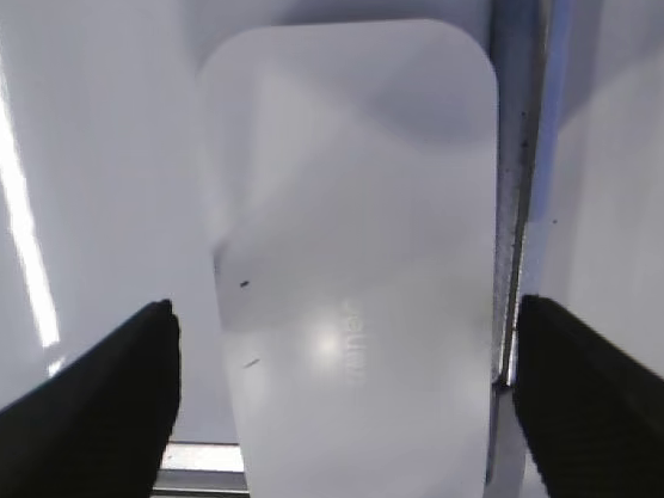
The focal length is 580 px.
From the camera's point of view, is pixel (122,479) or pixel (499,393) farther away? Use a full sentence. Between pixel (499,393) and pixel (122,479), the greater distance from the camera belongs to pixel (499,393).
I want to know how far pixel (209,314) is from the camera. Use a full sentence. In this image, the depth of pixel (209,314) is roughly 7.0in.
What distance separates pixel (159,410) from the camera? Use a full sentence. Looking through the camera, pixel (159,410) is about 4.4in away.
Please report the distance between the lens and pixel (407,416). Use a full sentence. Pixel (407,416) lies at roughly 5.8in from the camera.
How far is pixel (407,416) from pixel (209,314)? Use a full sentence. distance from pixel (407,416) to pixel (209,314) is roughly 2.6in
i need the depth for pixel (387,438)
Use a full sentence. In camera coordinates, pixel (387,438) has a depth of 6.0in.
